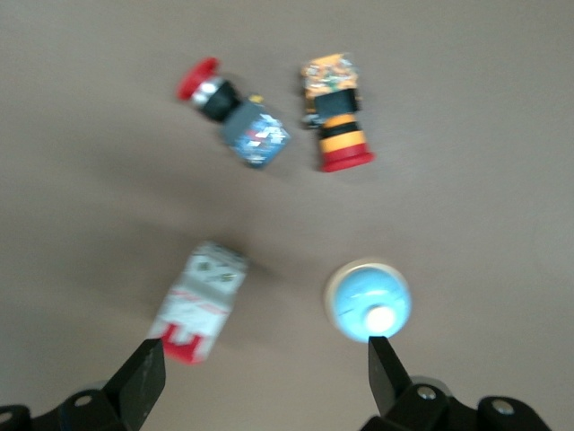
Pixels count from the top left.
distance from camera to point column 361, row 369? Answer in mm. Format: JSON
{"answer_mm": 306}
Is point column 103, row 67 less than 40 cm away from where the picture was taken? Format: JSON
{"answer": true}
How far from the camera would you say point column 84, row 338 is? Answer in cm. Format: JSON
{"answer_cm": 29.1}
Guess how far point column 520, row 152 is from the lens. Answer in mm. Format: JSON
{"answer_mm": 274}
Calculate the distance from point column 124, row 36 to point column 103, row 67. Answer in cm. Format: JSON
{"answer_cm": 2.7}
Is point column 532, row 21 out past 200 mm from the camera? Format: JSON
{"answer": true}
